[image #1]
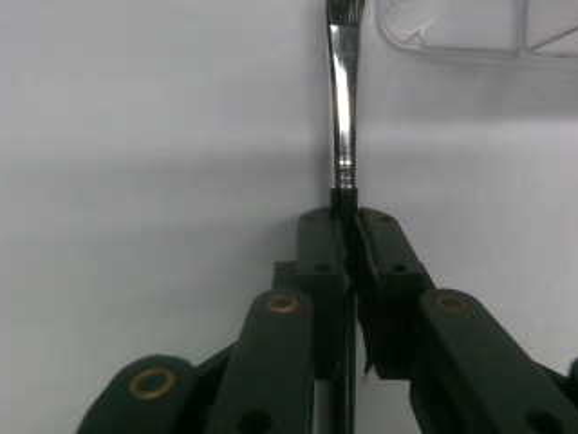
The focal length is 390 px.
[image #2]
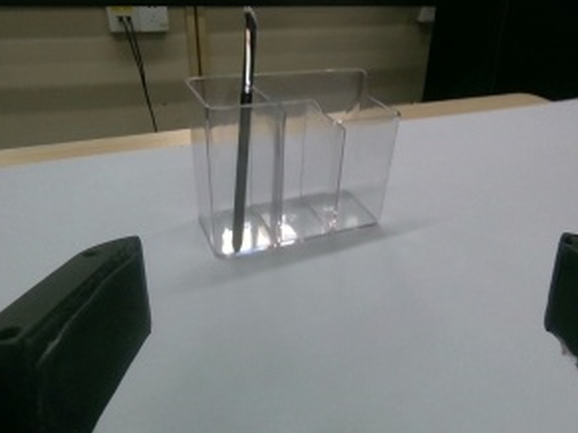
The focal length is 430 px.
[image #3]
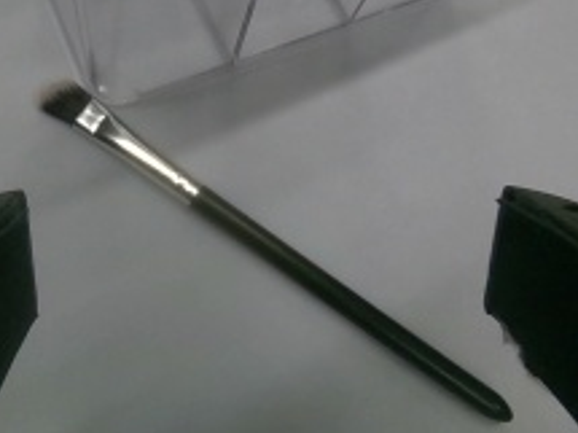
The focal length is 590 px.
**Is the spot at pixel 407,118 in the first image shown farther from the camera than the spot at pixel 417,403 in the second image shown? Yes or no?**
No.

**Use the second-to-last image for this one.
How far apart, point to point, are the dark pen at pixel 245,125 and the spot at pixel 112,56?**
~129.2cm.

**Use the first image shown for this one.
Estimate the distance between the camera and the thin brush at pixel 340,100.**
~10.5cm.

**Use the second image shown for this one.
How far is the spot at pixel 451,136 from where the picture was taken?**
~48.2cm.

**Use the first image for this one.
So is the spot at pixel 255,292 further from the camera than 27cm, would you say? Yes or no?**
No.

